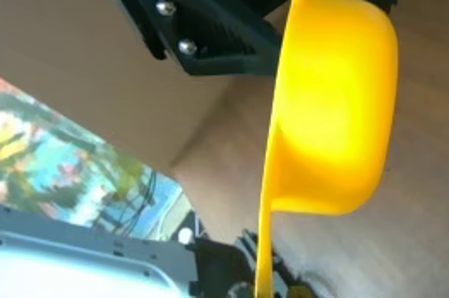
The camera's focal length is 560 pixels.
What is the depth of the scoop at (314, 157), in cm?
13.5
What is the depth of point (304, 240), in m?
0.652
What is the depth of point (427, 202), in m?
0.546
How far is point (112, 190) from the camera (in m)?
2.716
